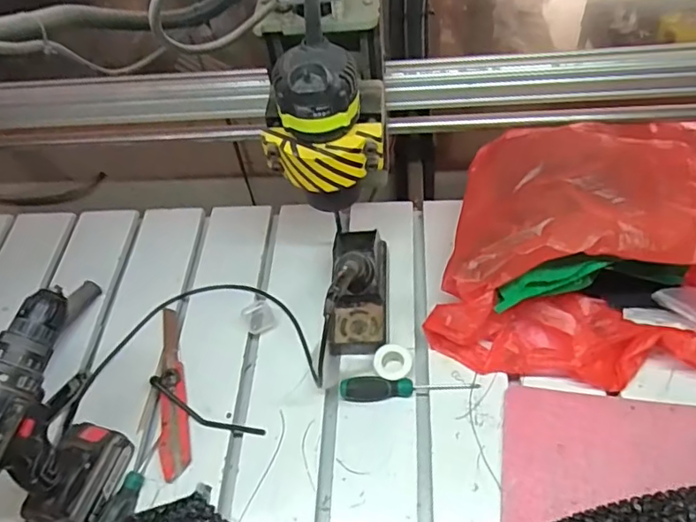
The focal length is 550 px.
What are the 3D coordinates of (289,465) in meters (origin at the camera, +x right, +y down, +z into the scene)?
(-0.063, 0.220, 0.593)

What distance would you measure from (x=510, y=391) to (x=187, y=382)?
37.3 cm

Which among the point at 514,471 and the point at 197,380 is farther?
the point at 197,380

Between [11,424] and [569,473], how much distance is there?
0.513 m

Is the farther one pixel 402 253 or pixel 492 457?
pixel 402 253

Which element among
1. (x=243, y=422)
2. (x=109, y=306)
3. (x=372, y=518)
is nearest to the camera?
(x=372, y=518)

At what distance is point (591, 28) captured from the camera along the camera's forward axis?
37.94 inches

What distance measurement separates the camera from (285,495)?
573mm

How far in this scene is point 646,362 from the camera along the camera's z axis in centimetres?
61.7

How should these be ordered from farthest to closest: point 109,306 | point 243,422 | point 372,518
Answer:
1. point 109,306
2. point 243,422
3. point 372,518

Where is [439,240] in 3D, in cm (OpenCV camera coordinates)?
(12.5, -2.8, 74.9)

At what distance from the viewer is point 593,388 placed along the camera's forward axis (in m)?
0.604

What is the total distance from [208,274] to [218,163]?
27.3cm

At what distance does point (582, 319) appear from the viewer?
0.618 metres

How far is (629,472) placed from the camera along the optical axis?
54.4 cm

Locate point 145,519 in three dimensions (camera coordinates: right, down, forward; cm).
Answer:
(-18.5, 23.7, 50.3)

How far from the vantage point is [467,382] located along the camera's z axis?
2.039 feet

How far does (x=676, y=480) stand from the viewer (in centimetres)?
53.4

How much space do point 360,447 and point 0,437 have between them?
0.335 meters

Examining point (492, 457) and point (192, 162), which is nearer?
point (492, 457)

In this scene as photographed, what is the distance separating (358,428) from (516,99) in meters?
0.419

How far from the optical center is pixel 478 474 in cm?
56.5

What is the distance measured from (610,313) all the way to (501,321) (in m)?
0.131
